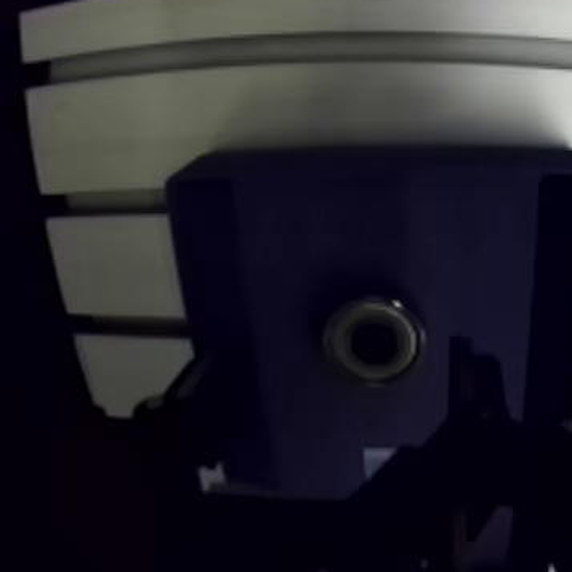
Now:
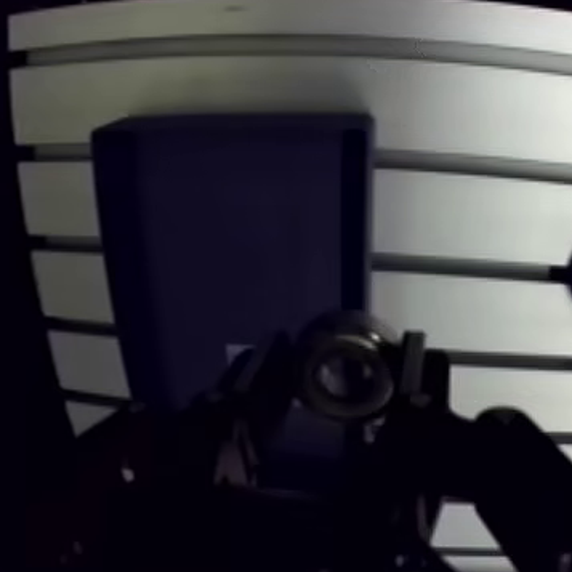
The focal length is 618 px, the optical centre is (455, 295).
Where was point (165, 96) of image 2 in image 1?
[267, 122]
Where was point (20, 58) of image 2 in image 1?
[40, 73]
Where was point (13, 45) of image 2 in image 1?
[29, 54]
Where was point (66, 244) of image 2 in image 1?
[128, 324]
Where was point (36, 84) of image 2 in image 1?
[66, 107]
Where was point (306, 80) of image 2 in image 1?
[481, 99]
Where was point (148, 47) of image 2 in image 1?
[234, 50]
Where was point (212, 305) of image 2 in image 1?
[342, 401]
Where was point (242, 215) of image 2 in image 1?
[389, 286]
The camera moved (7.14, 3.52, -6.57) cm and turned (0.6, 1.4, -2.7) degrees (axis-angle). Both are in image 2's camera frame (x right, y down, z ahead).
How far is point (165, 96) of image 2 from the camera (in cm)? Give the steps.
Same point in image 1: (267, 122)
Lens distortion: too large to triangulate
Estimated depth: about 25.1 cm
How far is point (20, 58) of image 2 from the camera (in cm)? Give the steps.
Same point in image 1: (40, 73)
Lens distortion: too large to triangulate
Estimated depth: about 24.1 cm
